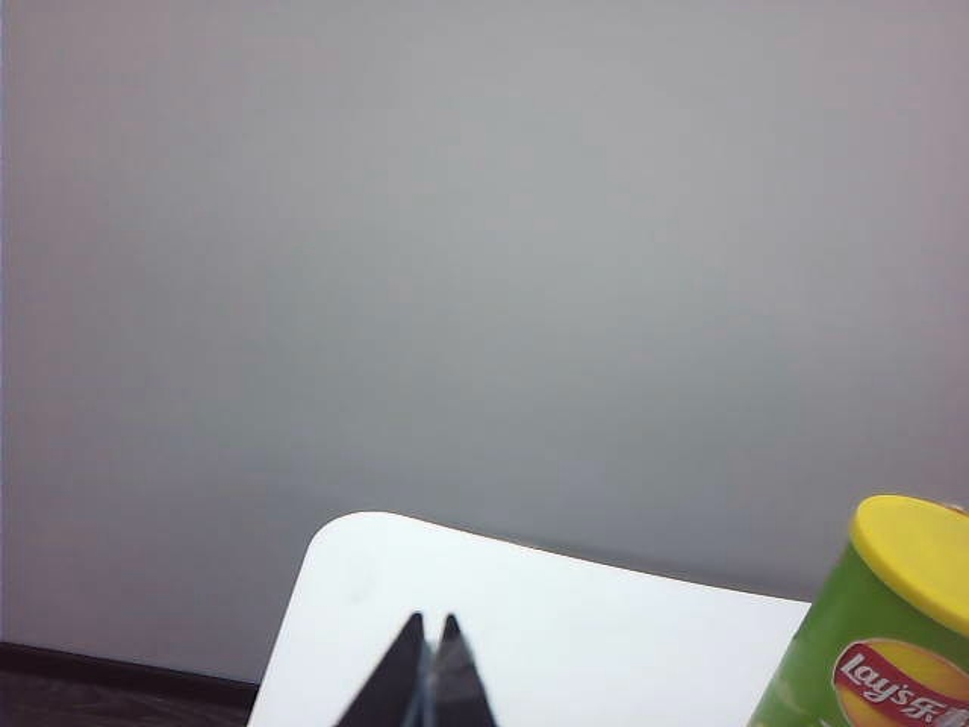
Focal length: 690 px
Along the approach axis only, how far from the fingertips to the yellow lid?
around 12.0 centimeters
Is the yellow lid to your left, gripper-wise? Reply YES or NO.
NO
